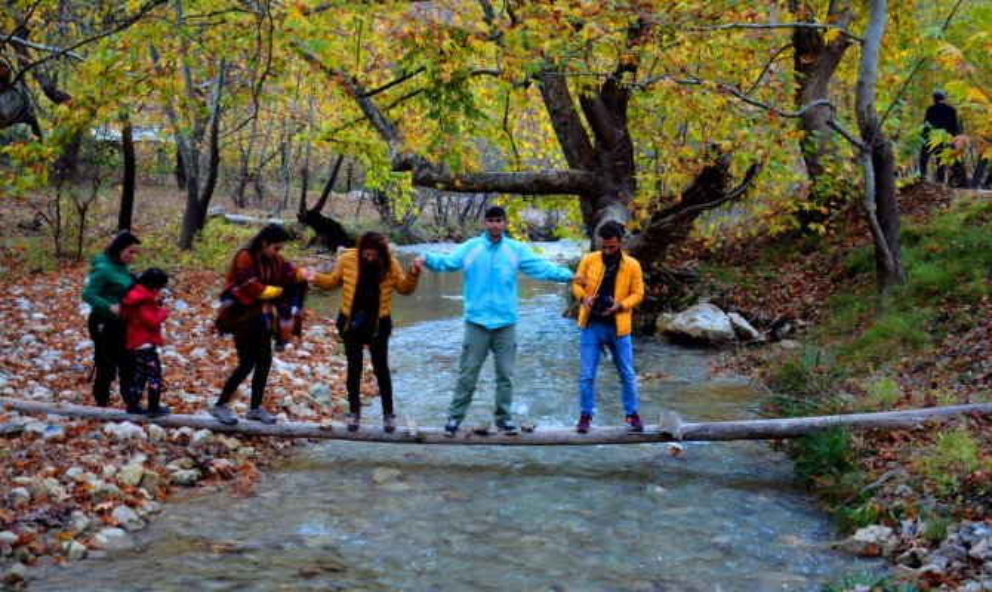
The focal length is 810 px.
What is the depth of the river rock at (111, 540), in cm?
602.0
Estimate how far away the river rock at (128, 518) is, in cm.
636.3
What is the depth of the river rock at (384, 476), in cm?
810.9
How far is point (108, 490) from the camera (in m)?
6.58
